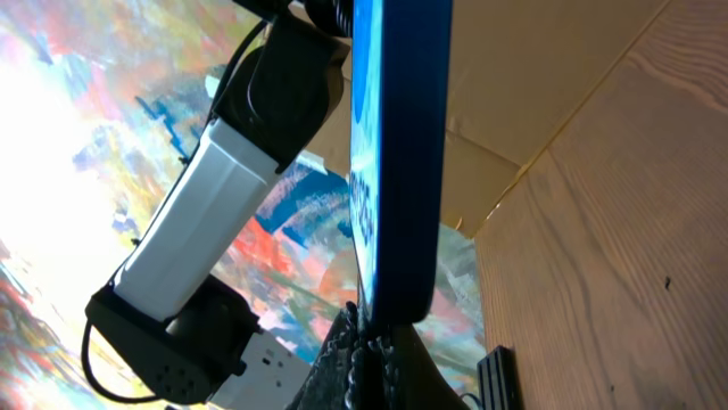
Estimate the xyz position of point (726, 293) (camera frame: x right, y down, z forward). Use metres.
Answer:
(0.315, 0.077, 0.316)

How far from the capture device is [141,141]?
96.6 cm

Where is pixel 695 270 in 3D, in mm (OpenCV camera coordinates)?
(318, 64, 347)

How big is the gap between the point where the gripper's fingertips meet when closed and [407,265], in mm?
36

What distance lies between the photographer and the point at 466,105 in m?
0.725

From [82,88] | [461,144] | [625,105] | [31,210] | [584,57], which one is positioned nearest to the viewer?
[625,105]

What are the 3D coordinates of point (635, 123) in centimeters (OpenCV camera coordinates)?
(38.9, -11.3, 51.8)

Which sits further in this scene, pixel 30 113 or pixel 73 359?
pixel 73 359

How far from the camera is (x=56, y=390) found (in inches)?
76.21

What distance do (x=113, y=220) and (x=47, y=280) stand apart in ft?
1.835

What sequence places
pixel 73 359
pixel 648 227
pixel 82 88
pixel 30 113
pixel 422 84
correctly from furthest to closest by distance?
pixel 73 359 > pixel 30 113 > pixel 82 88 > pixel 648 227 > pixel 422 84

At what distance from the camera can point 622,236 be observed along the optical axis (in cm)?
44.9

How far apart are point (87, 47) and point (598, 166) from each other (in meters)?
1.091

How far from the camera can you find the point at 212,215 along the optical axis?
0.259 metres

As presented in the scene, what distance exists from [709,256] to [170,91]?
3.268ft

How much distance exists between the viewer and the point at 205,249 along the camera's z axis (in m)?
0.274

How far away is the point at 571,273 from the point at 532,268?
0.090 meters

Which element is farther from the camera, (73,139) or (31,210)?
(31,210)

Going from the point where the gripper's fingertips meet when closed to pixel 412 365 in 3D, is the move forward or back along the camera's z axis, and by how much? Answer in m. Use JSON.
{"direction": "back", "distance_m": 0.029}

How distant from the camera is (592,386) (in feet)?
1.300

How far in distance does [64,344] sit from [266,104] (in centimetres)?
202.0

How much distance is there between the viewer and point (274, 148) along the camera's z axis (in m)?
0.235

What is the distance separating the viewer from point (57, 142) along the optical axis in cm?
102.5

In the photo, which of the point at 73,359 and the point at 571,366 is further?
the point at 73,359

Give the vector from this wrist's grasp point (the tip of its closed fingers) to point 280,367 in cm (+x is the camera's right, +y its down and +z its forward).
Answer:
(-7.8, 12.5, 26.4)

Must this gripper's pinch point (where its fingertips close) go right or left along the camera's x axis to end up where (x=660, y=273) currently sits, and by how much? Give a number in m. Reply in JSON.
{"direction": "right", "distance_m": 0.312}

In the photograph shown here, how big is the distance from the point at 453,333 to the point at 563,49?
0.807 metres
